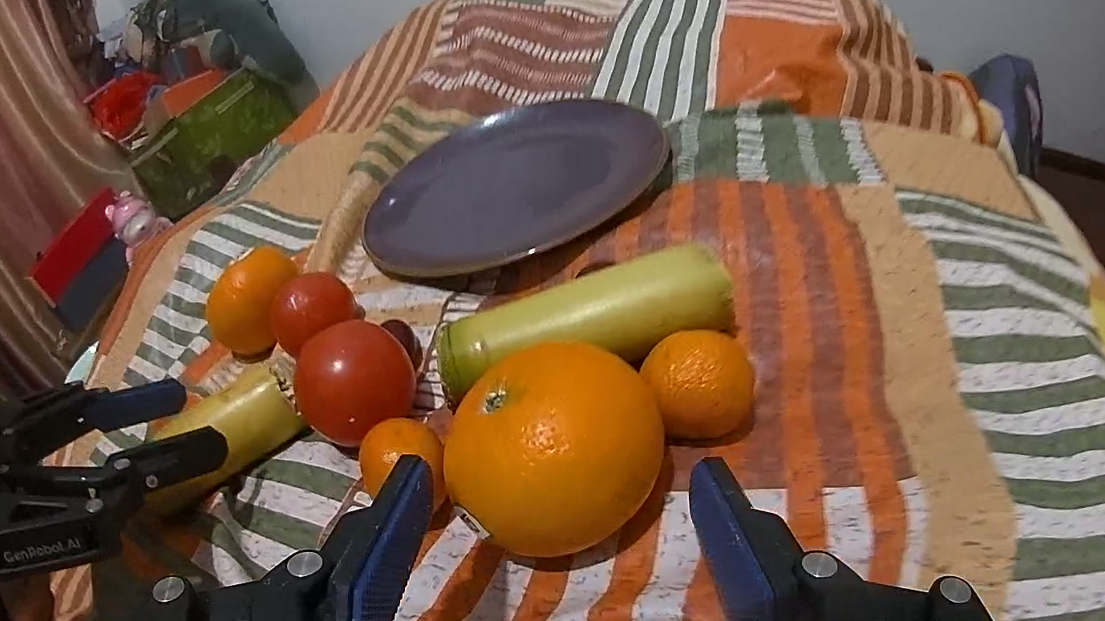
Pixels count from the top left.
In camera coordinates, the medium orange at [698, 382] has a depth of 14.4 centimeters.
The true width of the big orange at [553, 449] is 5.8 centimeters.
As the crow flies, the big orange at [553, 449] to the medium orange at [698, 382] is 5.3 centimeters.
